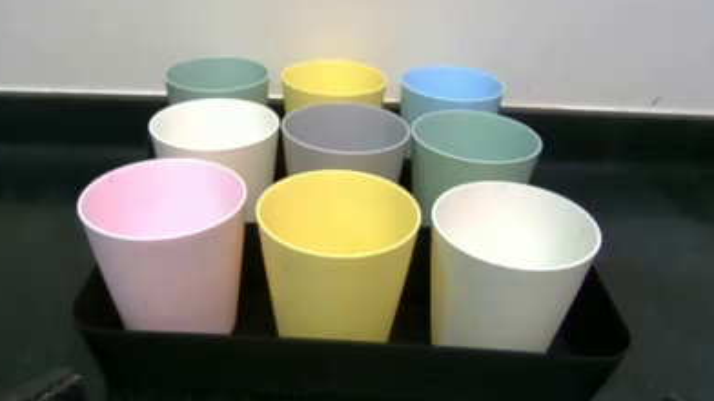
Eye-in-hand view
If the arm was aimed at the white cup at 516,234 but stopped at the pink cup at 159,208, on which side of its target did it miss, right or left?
Left
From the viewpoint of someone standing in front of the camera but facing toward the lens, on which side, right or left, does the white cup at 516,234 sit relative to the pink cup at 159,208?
Left
